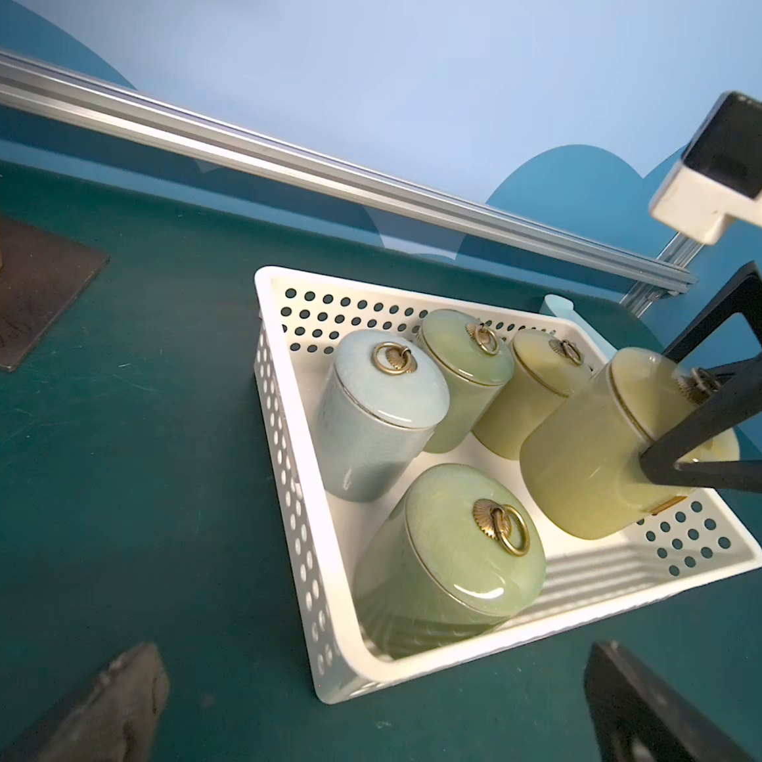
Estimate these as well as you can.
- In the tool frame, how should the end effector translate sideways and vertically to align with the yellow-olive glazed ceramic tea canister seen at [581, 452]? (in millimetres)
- Move the gripper 111 mm to the right and 45 mm down.
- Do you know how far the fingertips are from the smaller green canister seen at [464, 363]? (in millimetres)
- About 232 mm straight-line.
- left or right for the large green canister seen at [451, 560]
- That's right.
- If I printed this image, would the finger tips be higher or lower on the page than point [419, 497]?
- The finger tips are lower in the image.
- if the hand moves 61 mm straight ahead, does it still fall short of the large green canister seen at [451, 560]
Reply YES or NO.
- YES
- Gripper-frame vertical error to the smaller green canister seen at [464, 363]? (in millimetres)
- The gripper's vertical error to the smaller green canister seen at [464, 363], expressed in its own frame, is 31 mm down.
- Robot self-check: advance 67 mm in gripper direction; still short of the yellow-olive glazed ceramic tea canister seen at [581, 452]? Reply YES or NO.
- YES
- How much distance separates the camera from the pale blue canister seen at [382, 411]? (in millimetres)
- It's about 248 mm away.
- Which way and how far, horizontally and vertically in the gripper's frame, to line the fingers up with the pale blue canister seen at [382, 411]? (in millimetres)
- To line the gripper up with the pale blue canister seen at [382, 411] in its own frame, it should move 3 mm to the right and 30 mm down.
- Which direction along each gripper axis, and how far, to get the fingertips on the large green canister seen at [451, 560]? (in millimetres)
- In the gripper frame, the offset from the fingertips to the large green canister seen at [451, 560] is 33 mm to the right, 61 mm down and 83 mm forward.
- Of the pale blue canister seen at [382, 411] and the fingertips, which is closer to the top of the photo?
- The pale blue canister seen at [382, 411] is nearer the top of the photo than the fingertips.
